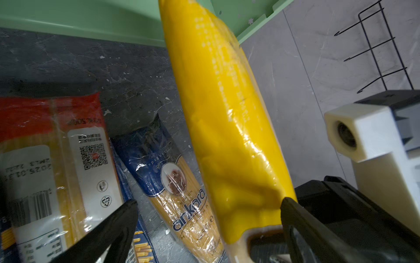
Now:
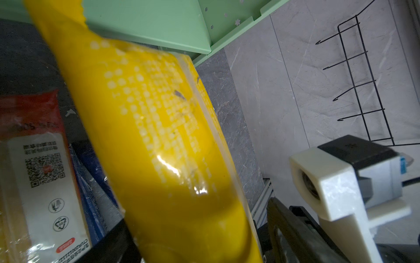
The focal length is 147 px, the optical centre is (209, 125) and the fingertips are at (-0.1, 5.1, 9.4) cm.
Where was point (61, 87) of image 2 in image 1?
[100, 91]
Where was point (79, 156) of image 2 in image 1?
[116, 148]
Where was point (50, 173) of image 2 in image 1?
[97, 159]
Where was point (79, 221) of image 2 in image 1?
[118, 201]
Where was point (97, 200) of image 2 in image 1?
[131, 187]
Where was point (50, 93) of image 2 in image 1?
[94, 95]
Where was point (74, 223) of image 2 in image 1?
[115, 202]
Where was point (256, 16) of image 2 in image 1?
[268, 13]
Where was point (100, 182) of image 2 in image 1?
[132, 171]
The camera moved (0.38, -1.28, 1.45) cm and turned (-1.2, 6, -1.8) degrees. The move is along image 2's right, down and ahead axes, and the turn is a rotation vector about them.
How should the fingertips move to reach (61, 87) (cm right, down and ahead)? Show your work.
In image 1: (100, 91)
Lens distortion: small, but non-square pixels can throw off triangulation
Estimated depth ≈ 19.4 cm
Right of the camera ≈ -19.6 cm
Down from the camera ≈ -4.6 cm
Offset = (right, down, depth) - fingertips = (-19.6, -4.6, 19.4) - (-0.1, 5.1, 9.4) = (-19.5, -9.7, 10.0) cm
Between the fingers? no
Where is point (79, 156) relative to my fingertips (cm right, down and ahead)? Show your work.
In image 1: (116, 148)
Lens distortion: small
Without the rotation = (116, 148) rotated by (1.2, -6, 1.8) degrees = (92, 143)
Parallax in x = 92 - 79 = 13 px
Pixels from centre = 92 - 209 = -117 px
Depth = (focal length * move right - pixels from centre * move ahead) / parallax = (147 * 0.38 - (-117) * 1.45) / 13 = (55.86 - (-169.65)) / 13 = 225.51 / 13 = 17.3 cm
Right of the camera ≈ -15.4 cm
Down from the camera ≈ 3.5 cm
Offset = (right, down, depth) - fingertips = (-15.4, 3.5, 17.3) - (-0.1, 5.1, 9.4) = (-15.3, -1.6, 7.9) cm
Between the fingers? no
